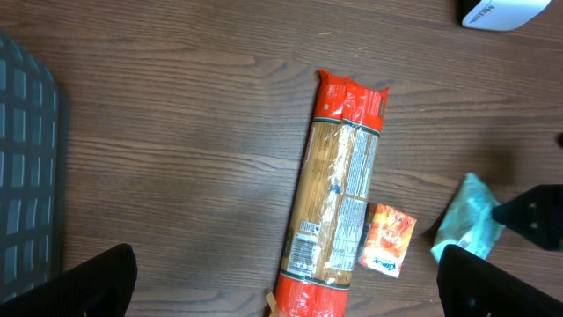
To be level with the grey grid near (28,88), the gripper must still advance 18.2 cm.
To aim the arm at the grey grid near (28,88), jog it 22.6 cm left and 1.8 cm up.
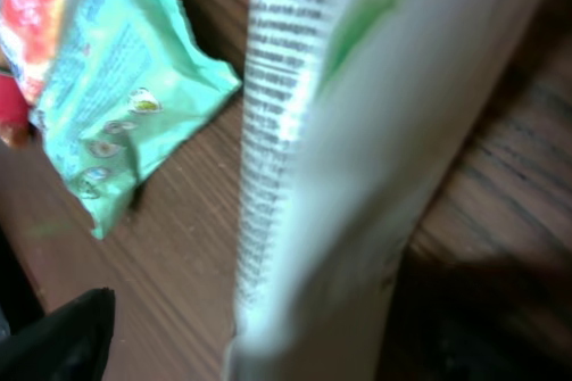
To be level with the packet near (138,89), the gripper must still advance 5.6 cm.
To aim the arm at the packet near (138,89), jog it 4.6 cm left and 4.5 cm up.
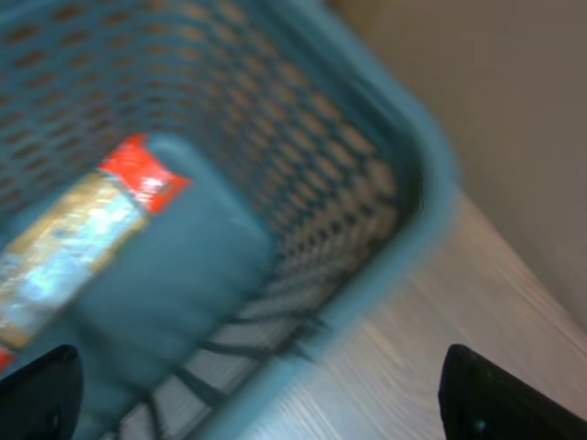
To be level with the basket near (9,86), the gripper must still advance 23.4 cm.
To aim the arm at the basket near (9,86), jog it 17.9 cm left and 3.5 cm up.
